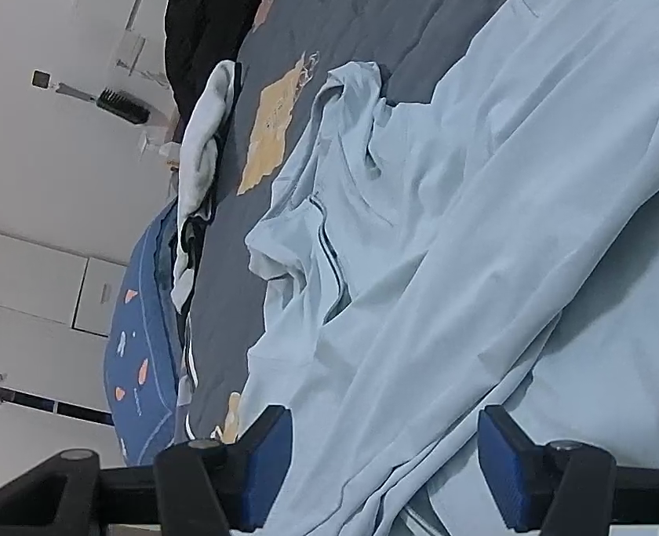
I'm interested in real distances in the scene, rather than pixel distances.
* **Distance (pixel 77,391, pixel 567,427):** 214.1 cm
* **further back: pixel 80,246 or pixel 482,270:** Pixel 80,246
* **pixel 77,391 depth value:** 203.5 cm
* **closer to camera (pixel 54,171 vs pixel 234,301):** Pixel 234,301
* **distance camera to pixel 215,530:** 7.4 cm
